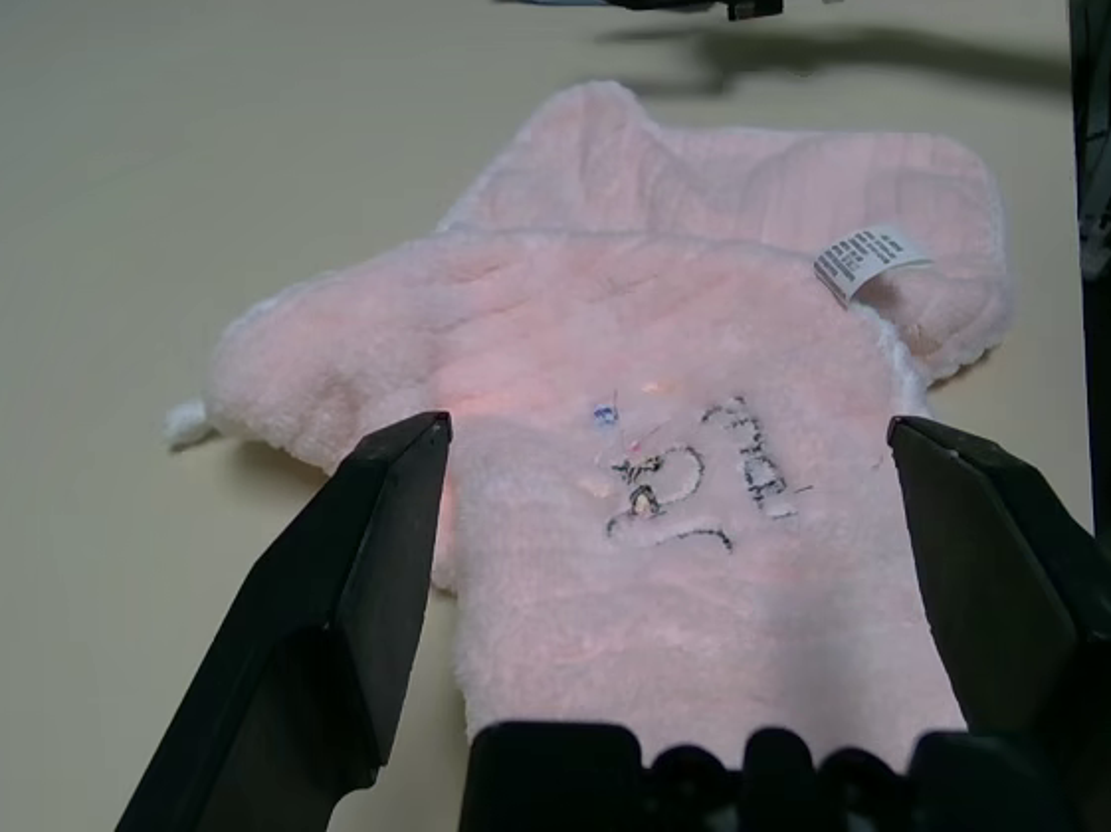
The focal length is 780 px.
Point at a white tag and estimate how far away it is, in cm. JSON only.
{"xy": [866, 258], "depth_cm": 20.9}
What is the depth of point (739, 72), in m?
0.428
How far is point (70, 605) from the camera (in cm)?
21.3
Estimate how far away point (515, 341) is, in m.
0.232
